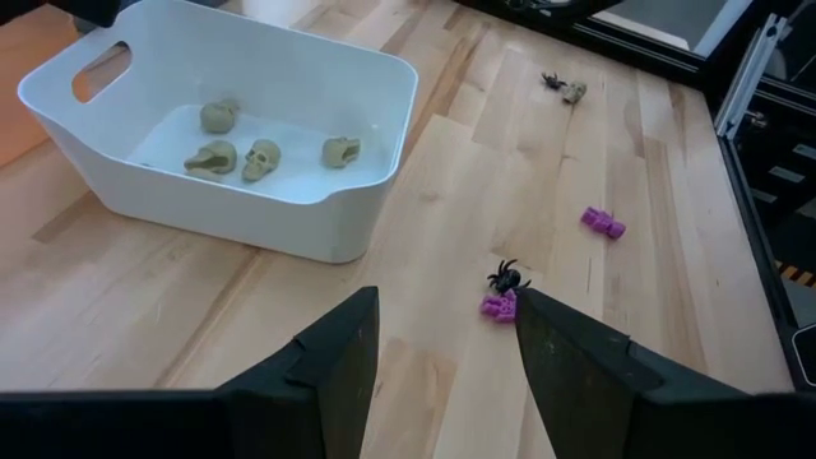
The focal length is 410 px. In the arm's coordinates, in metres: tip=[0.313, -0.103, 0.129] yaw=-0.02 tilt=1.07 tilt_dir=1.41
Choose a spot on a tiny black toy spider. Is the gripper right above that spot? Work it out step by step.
Tiny black toy spider: at (505, 281)
Going straight down, the gripper lands at: (365, 438)
Error right in the image: about 0.088 m
Error up in the image: about 0.103 m
Image right, in the arm's axes = (cos(yaw), sin(yaw)) = (cos(-0.02), sin(-0.02)) = (1.000, -0.020)
Image up, in the arm's axes = (-sin(yaw), cos(yaw)) = (0.020, 1.000)
Move = error right * image right + error up * image up = 0.088 * (1.000, -0.020) + 0.103 * (0.020, 1.000) = (0.090, 0.101) m
Target = tip + move = (0.313, -0.103) + (0.090, 0.101) = (0.403, -0.002) m
Length of the move = sqrt(0.090^2 + 0.101^2) = 0.135 m
Lined up (within 0.02 m)? 0.135 >= 0.02, so no
